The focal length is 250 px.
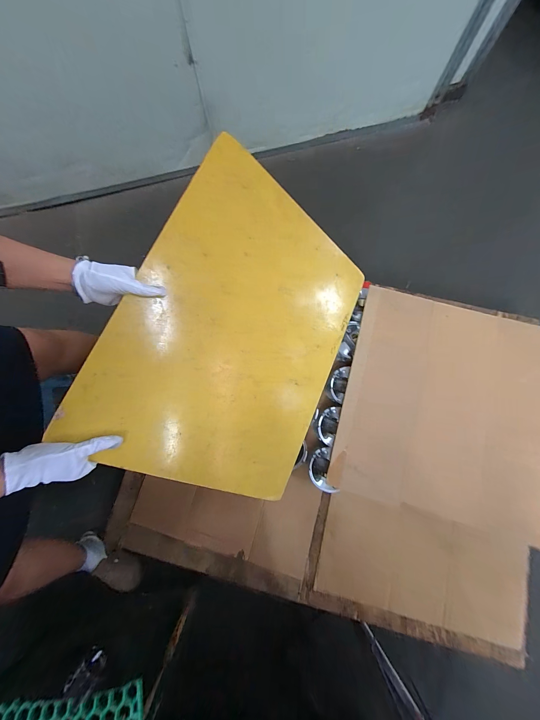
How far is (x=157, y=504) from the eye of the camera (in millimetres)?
790

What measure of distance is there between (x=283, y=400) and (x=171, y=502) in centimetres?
52.3

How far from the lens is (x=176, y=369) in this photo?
1.592 ft

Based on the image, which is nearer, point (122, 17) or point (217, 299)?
point (217, 299)

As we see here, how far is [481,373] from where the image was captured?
29.38 inches

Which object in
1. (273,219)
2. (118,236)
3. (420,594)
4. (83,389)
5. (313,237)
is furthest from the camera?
(118,236)

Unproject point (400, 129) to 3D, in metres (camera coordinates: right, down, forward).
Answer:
(0.656, -1.156, 1.272)

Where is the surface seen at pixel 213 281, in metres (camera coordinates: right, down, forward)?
(-0.115, -0.159, 0.514)

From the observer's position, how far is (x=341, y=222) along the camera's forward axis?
1630 mm

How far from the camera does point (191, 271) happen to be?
0.487m

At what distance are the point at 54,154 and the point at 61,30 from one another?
339 mm

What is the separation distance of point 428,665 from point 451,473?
1.852 feet

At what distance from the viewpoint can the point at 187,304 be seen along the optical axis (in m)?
0.489

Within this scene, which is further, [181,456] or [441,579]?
[441,579]

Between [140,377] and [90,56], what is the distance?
0.968m

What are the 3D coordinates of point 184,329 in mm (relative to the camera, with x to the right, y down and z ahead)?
(-164, -59, 489)

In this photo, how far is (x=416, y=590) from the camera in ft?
2.406

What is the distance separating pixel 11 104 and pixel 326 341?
116.8 centimetres

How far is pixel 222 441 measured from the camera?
1.798 ft

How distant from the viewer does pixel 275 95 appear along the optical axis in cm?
103.3

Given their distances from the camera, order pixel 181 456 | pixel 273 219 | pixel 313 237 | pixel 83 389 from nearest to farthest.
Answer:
1. pixel 83 389
2. pixel 181 456
3. pixel 273 219
4. pixel 313 237

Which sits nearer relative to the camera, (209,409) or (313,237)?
(209,409)

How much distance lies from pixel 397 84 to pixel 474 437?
4.896 feet
